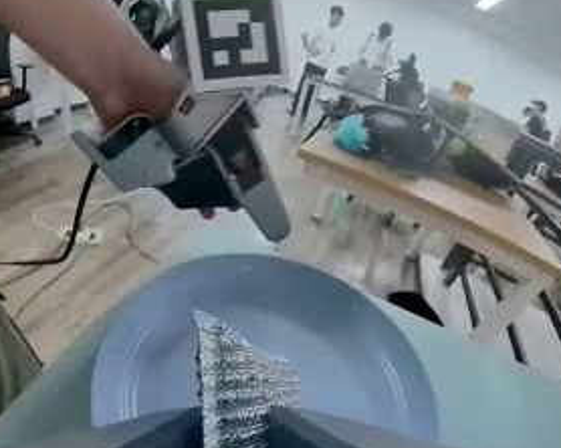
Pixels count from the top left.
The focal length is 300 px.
**Give an estimate of the distance between point (x=321, y=206) and the scrubber at (x=239, y=380). I need it in centimeters.**
230.8 cm

**How far is point (x=503, y=136) away from point (x=483, y=134) (centimeters)?**
10.3 cm

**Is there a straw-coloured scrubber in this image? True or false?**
false

